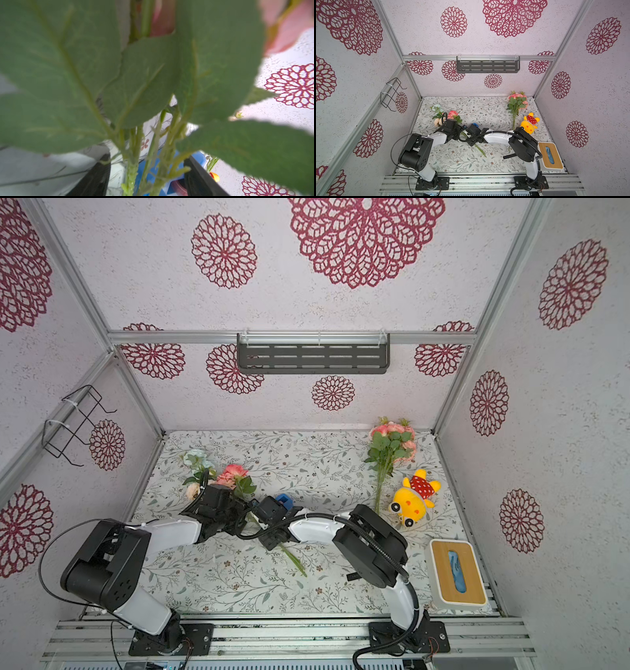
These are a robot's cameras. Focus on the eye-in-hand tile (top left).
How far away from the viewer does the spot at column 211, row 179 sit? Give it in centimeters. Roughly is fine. 6 centimeters.
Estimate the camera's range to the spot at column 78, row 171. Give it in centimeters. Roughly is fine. 7 centimeters.
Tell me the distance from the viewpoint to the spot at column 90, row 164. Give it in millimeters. 80 millimeters.
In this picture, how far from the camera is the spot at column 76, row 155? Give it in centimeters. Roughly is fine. 7 centimeters.
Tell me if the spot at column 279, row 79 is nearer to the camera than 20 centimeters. No.
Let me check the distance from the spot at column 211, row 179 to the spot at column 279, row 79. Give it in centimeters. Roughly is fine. 51 centimeters.
